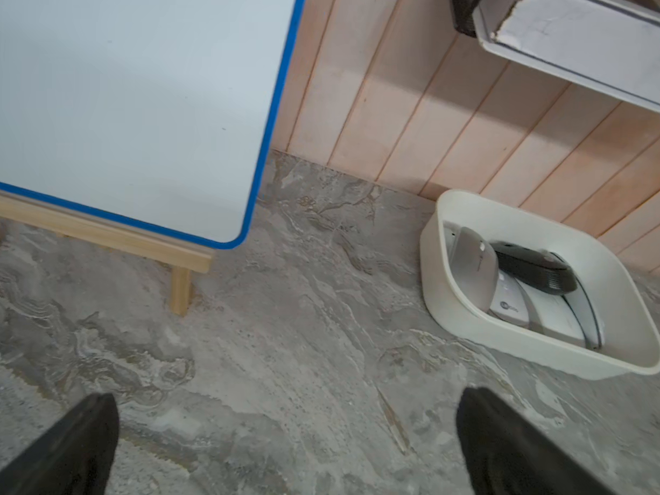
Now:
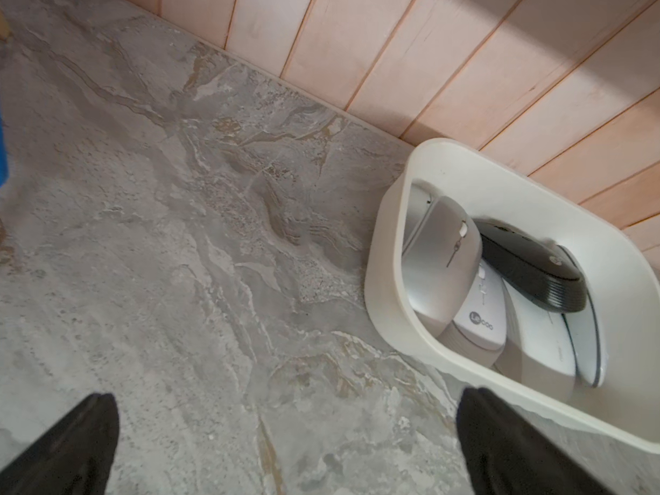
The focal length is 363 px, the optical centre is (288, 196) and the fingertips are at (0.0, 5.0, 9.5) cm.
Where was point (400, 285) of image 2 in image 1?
[455, 287]
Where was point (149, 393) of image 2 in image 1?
[305, 377]
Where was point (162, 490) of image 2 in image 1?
[329, 438]
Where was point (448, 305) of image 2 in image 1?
[484, 296]
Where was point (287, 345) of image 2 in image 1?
[382, 341]
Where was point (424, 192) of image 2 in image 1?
[448, 228]
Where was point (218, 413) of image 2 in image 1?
[351, 388]
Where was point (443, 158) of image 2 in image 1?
[458, 202]
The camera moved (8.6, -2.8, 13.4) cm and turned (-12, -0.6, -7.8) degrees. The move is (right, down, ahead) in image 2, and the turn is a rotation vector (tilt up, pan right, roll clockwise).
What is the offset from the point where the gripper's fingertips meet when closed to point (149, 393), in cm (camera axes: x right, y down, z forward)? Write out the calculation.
Same point in image 1: (305, 377)
Lens distortion: small
With the camera's turn undone = (305, 377) rotated by (12, 0.6, 7.8) degrees = (289, 291)
Parallax in x = 289 − 149 = 140 px
Pixels from centre = 289 − 288 = 1 px
Depth = (focal length × move right − pixels from centre × move ahead) / parallax = (363 × 8.6 − 1 × 13.4) / 140 = (3121.8 − 13.4) / 140 = 3108.4 / 140 = 22.2 cm
Right of the camera ≈ -8.5 cm
Down from the camera ≈ 11.2 cm
Offset = (right, down, depth) − fingertips = (-8.5, 11.2, 22.2) − (0.0, 5.0, 9.5) = (-8.5, 6.2, 12.7) cm
Is that point where the fingertips would close? no
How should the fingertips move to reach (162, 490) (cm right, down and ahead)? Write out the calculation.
Same point in image 1: (329, 438)
Lens distortion: small
With the camera's turn undone = (329, 438) rotated by (12, 0.6, 7.8) degrees = (303, 344)
Parallax in y = 344 − 490 = -146 px
Pixels from centre = 344 − 196 = 148 px
Depth = (focal length × move down − pixels from centre × move ahead) / parallax = (363 × (-2.8) − 148 × 13.4) / (-146) = (-1016.4 − 1983.2) / (-146) = -2999.6 / (-146) = 20.5 cm
Right of the camera ≈ -7.1 cm
Down from the camera ≈ 15.6 cm
Offset = (right, down, depth) − fingertips = (-7.1, 15.6, 20.5) − (0.0, 5.0, 9.5) = (-7.1, 10.6, 11.0) cm
Is that point where the fingertips would close? no
